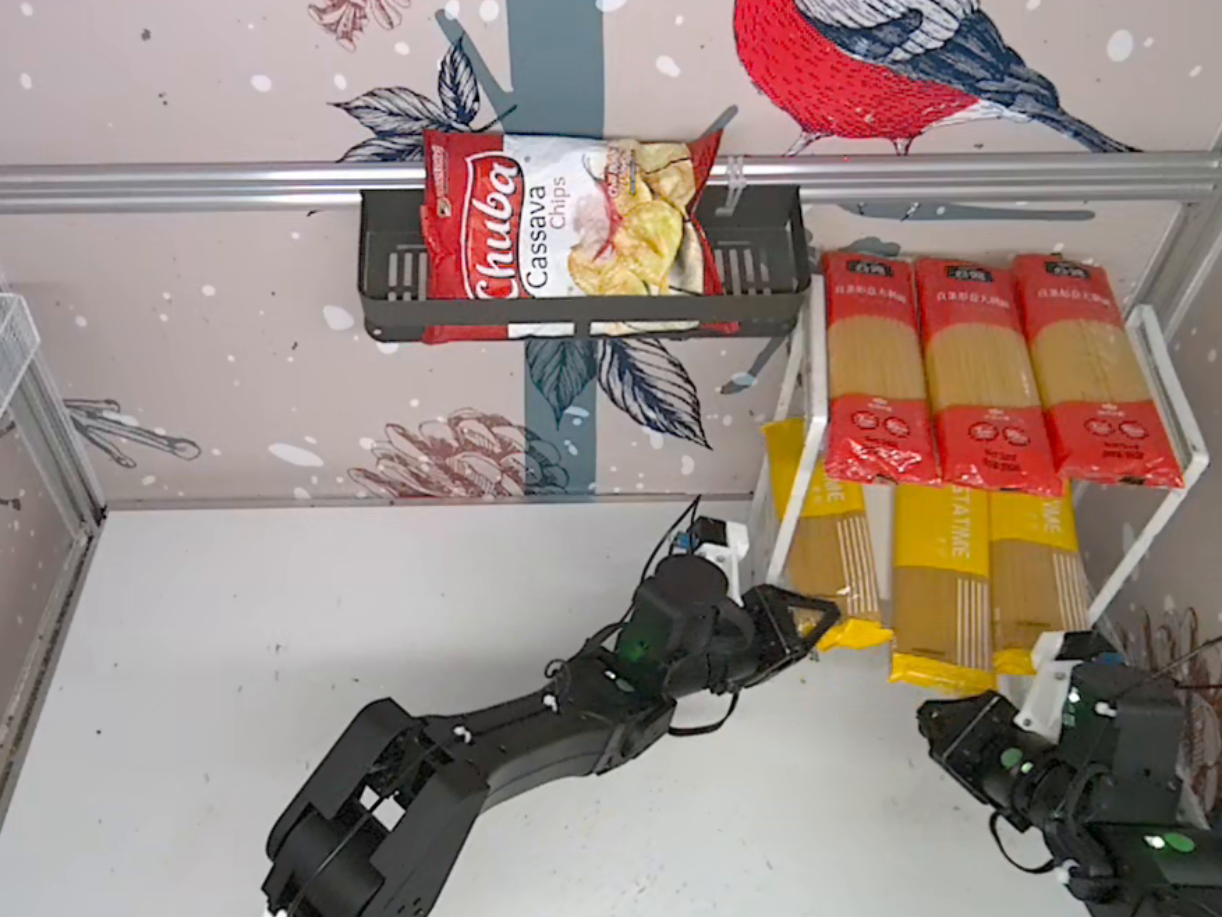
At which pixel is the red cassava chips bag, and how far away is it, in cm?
(606, 216), 88.8 cm
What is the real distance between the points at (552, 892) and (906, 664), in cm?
37.2
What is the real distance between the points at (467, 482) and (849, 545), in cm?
50.6
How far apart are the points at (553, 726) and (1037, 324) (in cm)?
57.7
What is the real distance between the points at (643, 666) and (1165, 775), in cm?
34.4
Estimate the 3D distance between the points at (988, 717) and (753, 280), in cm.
45.9
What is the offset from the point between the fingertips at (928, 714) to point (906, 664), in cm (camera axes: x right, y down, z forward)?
-1.2, -4.0, 1.6
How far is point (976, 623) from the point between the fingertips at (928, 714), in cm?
10.4
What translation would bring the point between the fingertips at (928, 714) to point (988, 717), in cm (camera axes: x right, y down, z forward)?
-0.1, -1.2, -10.9
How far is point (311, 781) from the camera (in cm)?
60.3
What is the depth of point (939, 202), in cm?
100.2
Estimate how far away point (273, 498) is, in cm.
127.1
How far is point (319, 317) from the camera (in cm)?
108.7
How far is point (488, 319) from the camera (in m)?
0.91
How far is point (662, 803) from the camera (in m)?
0.98
